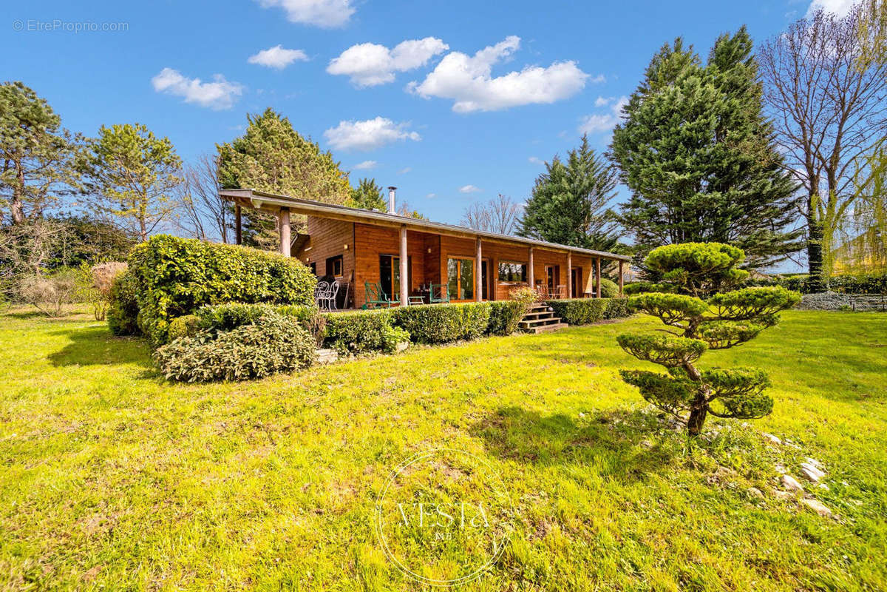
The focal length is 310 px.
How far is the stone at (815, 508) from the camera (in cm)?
221.3
